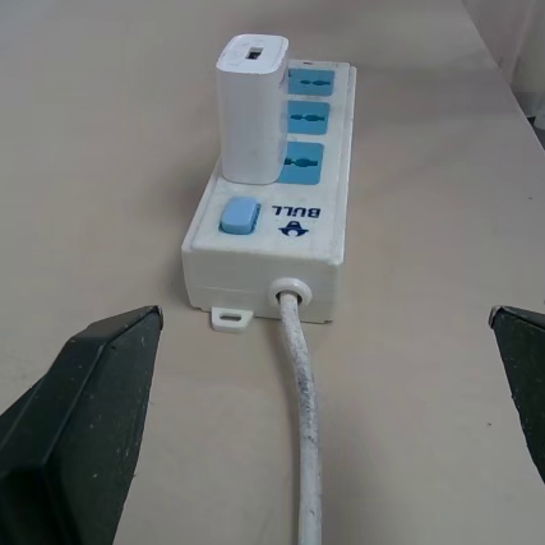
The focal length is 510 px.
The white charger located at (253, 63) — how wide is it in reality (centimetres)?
2.5 centimetres.
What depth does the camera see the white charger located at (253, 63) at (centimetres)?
16.9 centimetres.
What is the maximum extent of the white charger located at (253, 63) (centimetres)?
5.3 centimetres.
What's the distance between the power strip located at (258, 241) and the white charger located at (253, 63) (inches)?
2.4 inches.
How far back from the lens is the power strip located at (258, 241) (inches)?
6.8 inches.
